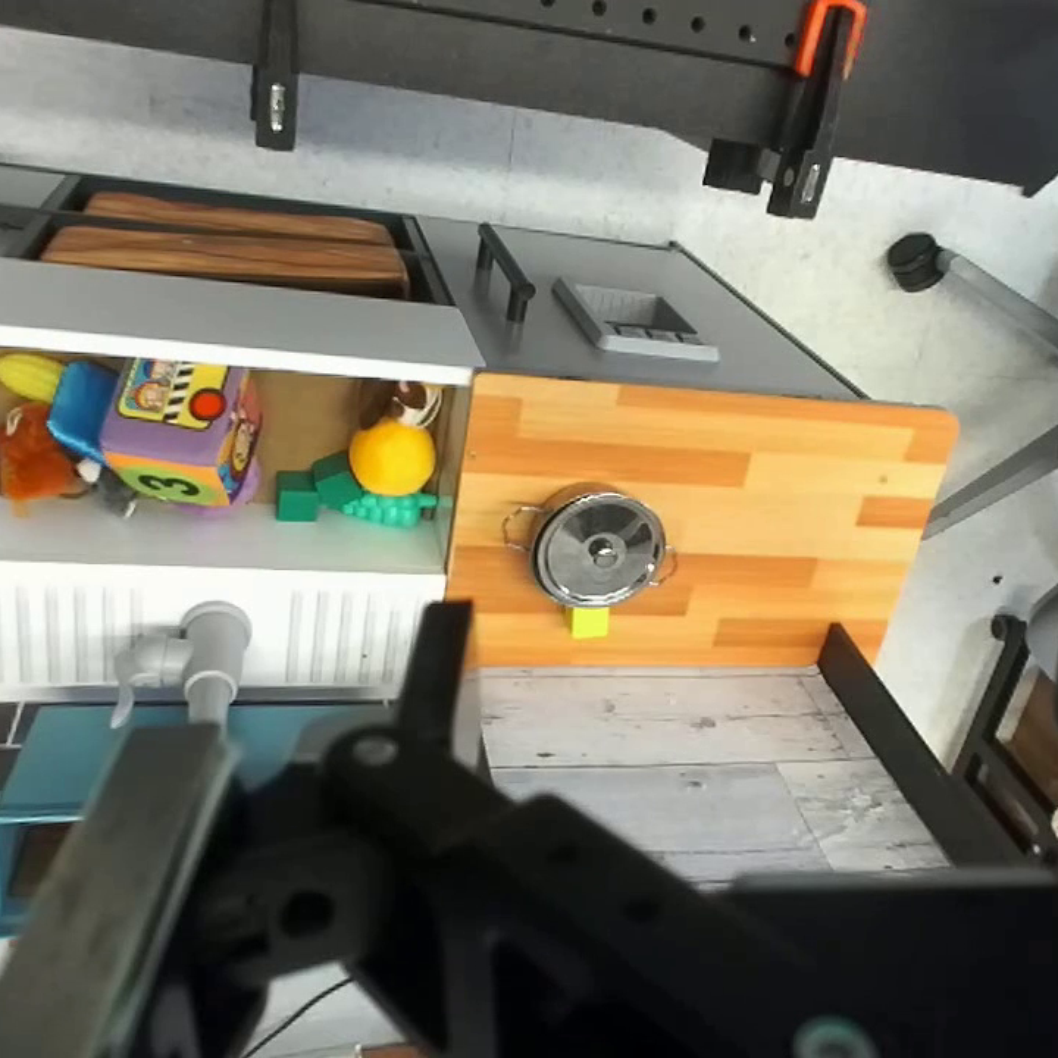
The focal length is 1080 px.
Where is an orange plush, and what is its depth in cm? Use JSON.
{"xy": [37, 457], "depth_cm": 74.0}
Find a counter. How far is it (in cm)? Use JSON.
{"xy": [783, 484], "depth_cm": 79.2}
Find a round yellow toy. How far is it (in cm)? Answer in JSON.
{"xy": [391, 457], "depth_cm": 76.4}
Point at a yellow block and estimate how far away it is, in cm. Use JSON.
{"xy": [587, 622], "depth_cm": 78.7}
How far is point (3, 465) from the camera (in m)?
0.729
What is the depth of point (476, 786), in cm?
10.5
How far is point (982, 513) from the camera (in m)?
1.616
